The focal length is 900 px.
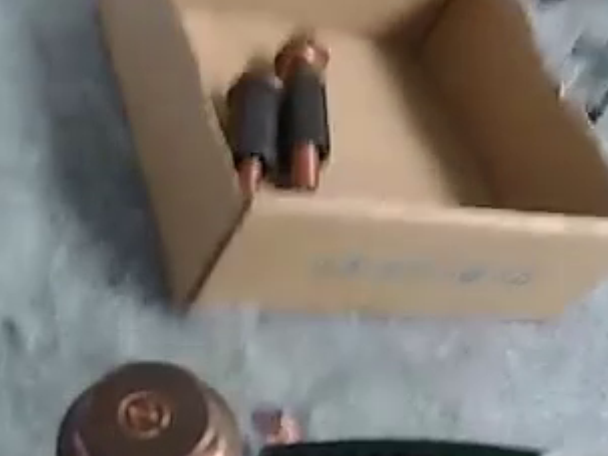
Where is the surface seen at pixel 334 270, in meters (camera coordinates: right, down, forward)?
(0.008, 0.012, 0.255)

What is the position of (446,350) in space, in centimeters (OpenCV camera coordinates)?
(4.3, 3.7, 27.8)

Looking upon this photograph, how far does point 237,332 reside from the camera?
24.9cm

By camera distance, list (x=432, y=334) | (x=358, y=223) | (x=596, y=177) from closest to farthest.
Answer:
(x=358, y=223) → (x=432, y=334) → (x=596, y=177)

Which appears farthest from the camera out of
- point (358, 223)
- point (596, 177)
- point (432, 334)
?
point (596, 177)

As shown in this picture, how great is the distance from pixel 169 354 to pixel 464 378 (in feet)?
0.303

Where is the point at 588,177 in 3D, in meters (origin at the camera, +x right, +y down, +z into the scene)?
(0.095, -0.016, 0.327)

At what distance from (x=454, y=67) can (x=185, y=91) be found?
0.516ft

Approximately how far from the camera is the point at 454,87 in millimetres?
382

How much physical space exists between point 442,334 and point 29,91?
0.146 meters

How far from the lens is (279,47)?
13.49 inches

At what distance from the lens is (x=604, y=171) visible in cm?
32.3

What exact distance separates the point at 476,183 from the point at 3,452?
215 millimetres

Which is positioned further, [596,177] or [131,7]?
[596,177]

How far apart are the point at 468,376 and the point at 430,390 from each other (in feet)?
0.052

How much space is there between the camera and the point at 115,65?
0.966ft

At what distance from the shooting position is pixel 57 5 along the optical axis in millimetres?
302

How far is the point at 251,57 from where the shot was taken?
0.335m

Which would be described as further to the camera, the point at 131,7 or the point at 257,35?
the point at 257,35

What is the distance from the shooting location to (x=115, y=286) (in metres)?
0.241

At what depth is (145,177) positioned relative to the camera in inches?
10.66

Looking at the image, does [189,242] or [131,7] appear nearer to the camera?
[189,242]

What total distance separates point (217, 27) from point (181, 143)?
0.094 meters
